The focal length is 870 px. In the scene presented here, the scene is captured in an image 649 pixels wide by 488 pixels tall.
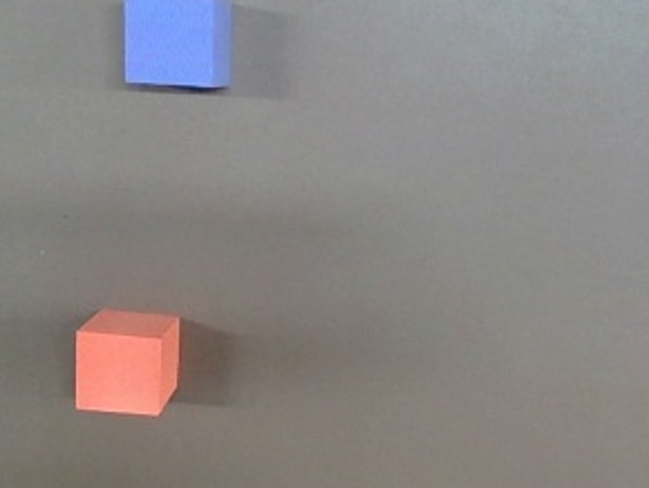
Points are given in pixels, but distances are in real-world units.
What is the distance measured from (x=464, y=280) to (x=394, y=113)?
5.49 inches

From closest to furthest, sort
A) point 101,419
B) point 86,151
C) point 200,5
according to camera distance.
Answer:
1. point 200,5
2. point 86,151
3. point 101,419

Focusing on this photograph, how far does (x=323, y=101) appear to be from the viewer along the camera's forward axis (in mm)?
650

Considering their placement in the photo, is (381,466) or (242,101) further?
(381,466)

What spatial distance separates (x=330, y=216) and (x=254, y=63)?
0.125 metres

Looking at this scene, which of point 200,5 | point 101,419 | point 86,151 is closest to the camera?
point 200,5

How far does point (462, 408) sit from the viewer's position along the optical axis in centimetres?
68.9

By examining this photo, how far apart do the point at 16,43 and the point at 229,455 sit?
0.355 metres

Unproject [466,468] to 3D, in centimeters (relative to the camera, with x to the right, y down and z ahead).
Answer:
(11.7, 18.5, 69.9)

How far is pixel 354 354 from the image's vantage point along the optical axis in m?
0.688

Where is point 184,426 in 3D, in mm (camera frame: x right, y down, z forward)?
(-112, 148, 714)

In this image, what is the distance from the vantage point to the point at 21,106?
673 mm

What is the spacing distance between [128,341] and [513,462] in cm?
31.9

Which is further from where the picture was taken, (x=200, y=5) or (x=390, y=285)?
(x=390, y=285)

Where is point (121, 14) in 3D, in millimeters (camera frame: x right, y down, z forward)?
(-145, -166, 652)

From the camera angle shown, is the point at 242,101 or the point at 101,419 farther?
the point at 101,419

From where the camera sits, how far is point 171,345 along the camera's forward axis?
2.207 ft

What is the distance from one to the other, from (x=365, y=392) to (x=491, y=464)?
12.0 centimetres

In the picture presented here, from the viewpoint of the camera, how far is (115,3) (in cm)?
65.1

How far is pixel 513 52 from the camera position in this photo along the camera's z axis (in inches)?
24.76

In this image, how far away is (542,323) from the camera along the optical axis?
0.668 m

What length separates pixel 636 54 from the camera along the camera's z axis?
0.620 meters
